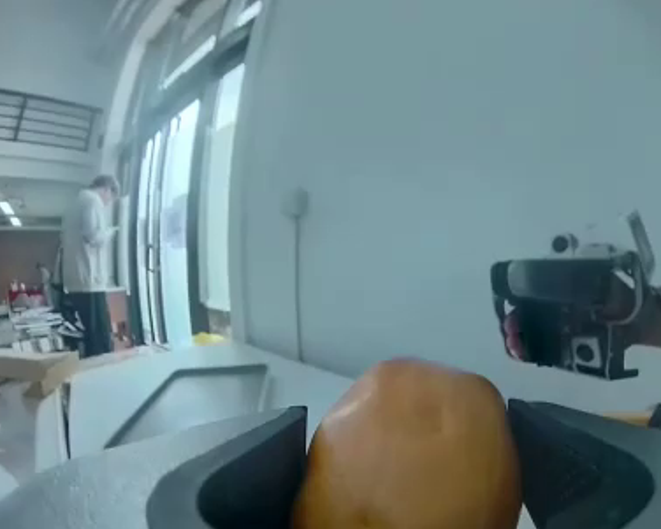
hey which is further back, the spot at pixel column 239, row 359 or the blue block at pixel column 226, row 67 I'd need a view that shows the blue block, and this one doesn't.
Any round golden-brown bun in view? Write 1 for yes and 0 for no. 1
